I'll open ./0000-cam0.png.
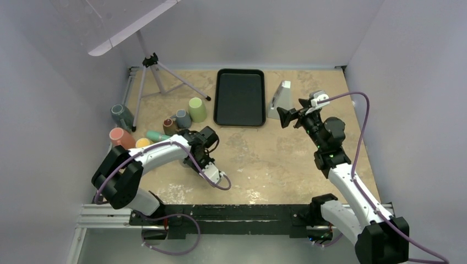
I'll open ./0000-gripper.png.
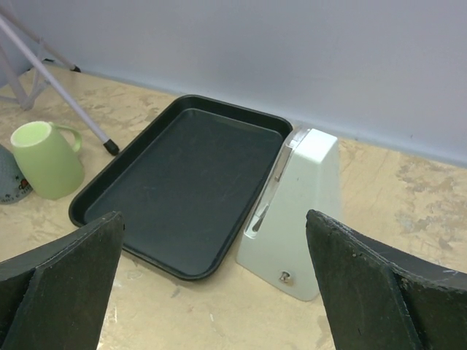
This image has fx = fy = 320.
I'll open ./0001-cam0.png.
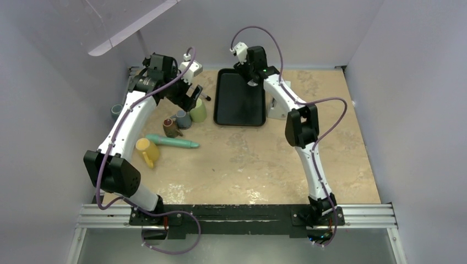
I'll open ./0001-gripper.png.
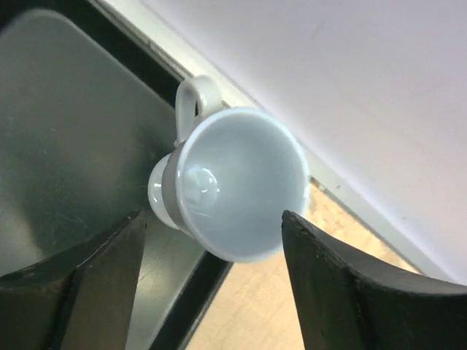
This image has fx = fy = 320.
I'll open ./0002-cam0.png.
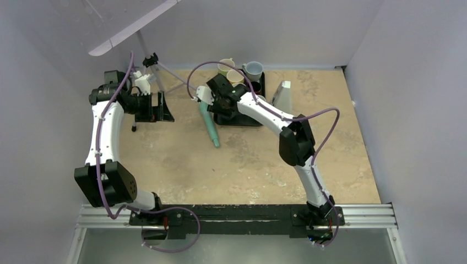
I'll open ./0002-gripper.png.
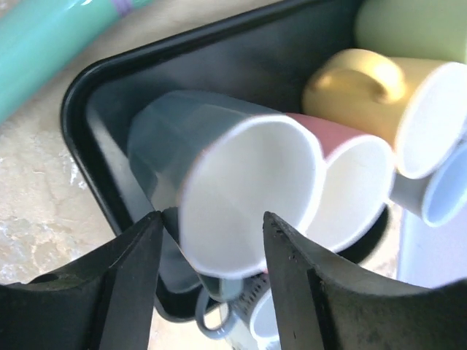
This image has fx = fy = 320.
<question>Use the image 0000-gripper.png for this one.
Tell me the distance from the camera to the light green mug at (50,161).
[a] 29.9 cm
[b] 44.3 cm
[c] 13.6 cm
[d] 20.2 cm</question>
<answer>b</answer>
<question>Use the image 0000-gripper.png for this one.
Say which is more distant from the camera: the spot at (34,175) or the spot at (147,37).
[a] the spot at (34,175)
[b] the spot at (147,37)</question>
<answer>b</answer>
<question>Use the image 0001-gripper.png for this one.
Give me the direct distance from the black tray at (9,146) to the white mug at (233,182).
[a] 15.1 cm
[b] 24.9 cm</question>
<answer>a</answer>
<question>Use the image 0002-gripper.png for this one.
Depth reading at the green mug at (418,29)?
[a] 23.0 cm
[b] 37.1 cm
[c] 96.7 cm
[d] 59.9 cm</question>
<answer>a</answer>
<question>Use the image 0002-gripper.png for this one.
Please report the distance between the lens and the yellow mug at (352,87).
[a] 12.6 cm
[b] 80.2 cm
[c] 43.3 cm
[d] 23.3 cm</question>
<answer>d</answer>
